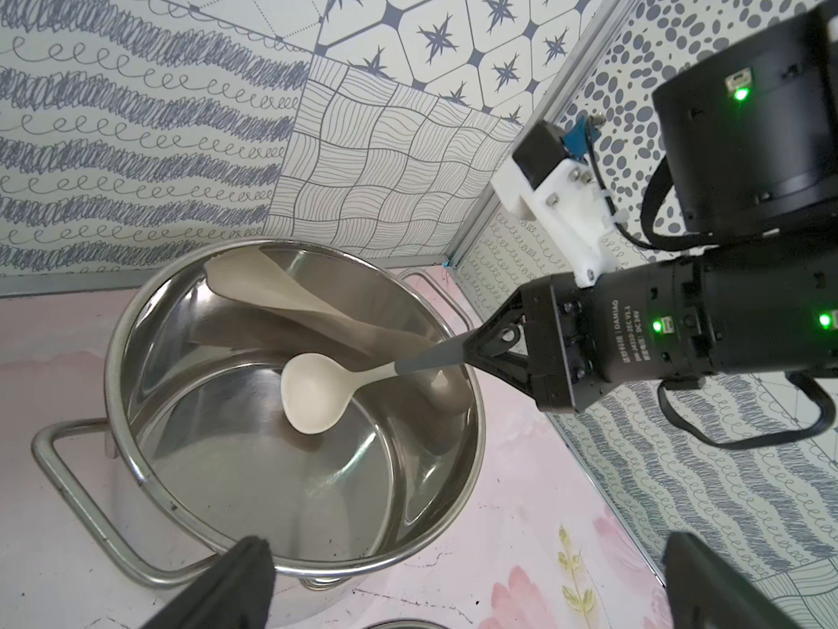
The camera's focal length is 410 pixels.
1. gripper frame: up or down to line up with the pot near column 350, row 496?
Down
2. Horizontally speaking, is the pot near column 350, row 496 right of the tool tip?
No
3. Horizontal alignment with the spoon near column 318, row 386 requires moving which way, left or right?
Left
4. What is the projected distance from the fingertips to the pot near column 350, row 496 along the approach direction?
9.6 inches
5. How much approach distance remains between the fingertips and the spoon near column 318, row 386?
11.6 inches
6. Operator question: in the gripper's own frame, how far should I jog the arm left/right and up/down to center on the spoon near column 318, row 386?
Left by 6.1 inches, then down by 6.3 inches
